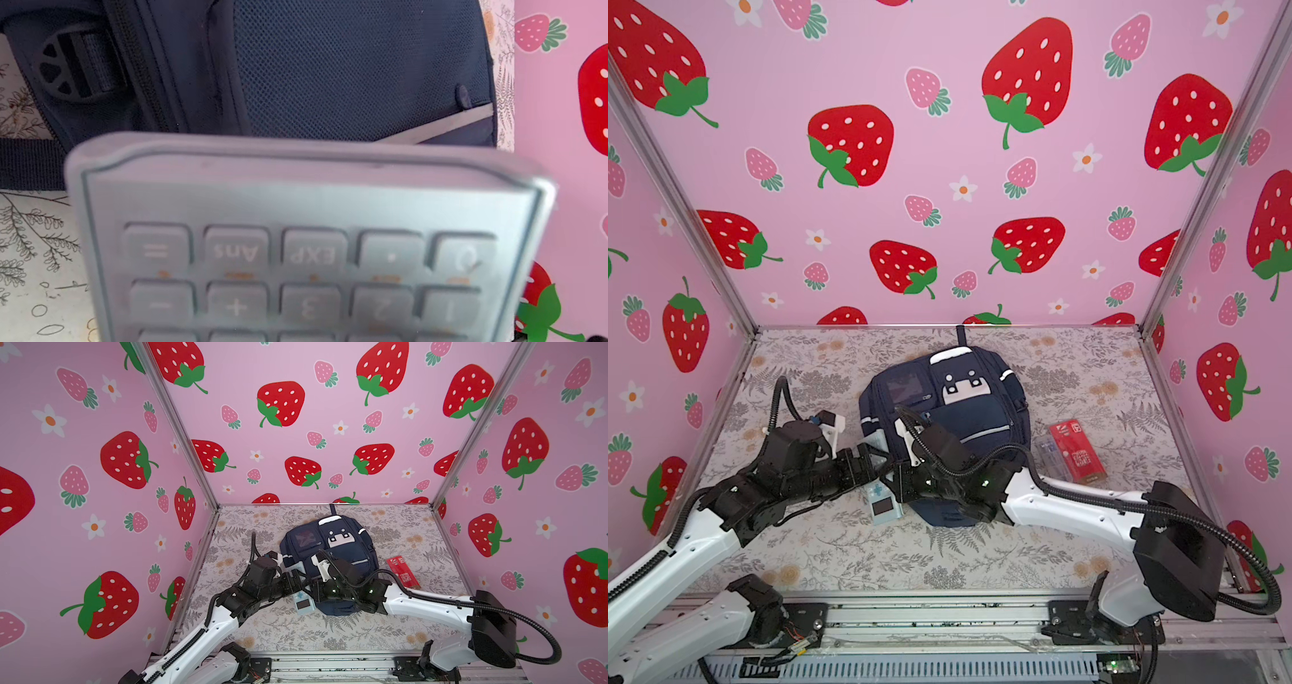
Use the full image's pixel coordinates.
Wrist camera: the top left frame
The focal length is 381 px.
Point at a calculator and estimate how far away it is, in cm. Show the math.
Location: (301, 283)
Endpoints: (95, 312), (516, 312)
Span in the image = 516 − 95 = 421 px
True span ≈ 7.1 cm
Distance from the camera = focal length × true span / span in the image = 381 × 7.1 / 421 = 6.4 cm
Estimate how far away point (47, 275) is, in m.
0.193
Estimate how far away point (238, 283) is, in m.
0.061
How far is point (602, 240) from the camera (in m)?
0.617
